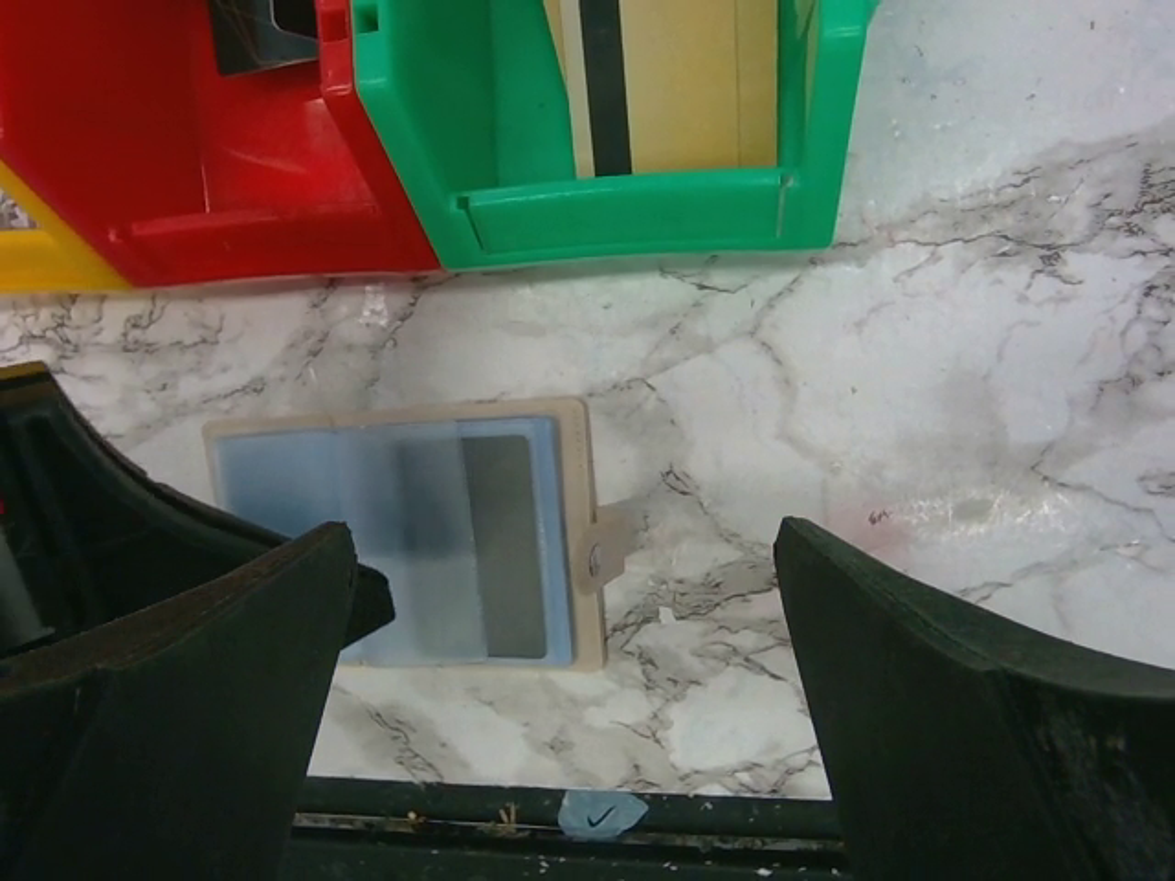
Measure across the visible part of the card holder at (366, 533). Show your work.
Real size: about 10.2 cm
Edge pixels: (410, 409), (425, 665)
Apparent size = sqrt((425 - 410)^2 + (665 - 409)^2) = 256 px
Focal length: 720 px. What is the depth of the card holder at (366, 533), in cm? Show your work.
Distance = focal length * real size / apparent size = 720 * 10.2 / 256 = 28.7 cm
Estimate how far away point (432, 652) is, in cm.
28.4
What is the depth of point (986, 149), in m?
0.22
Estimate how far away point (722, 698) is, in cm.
26.8
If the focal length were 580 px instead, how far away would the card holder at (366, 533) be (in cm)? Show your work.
Distance = focal length * real size / apparent size = 580 * 10.2 / 256 = 23.1 cm
